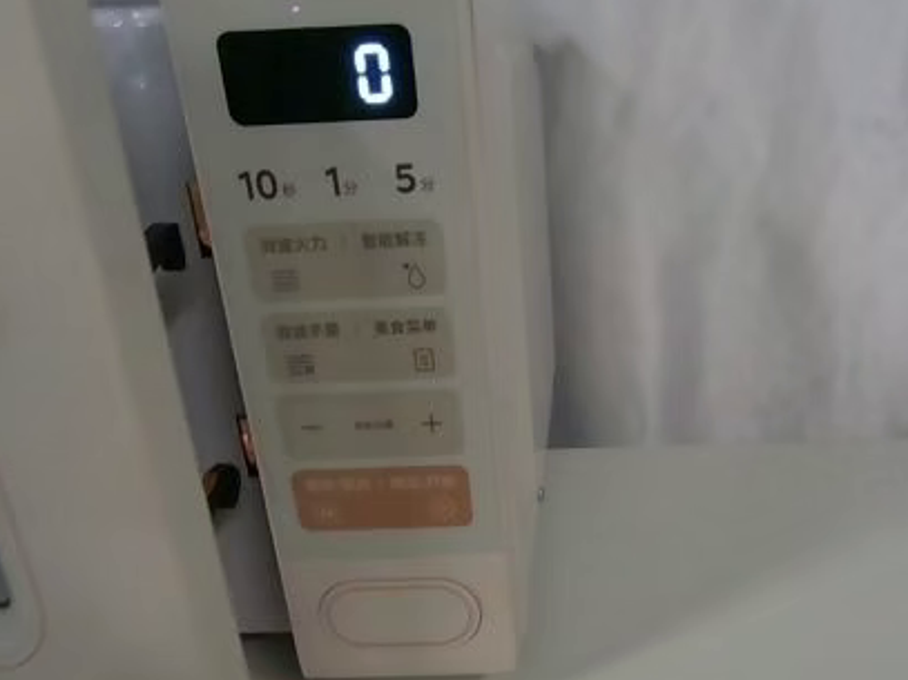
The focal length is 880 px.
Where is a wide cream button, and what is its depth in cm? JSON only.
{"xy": [402, 618], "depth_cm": 31.0}
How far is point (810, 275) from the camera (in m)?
0.570
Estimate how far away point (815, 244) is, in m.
0.561
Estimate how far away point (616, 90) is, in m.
0.522
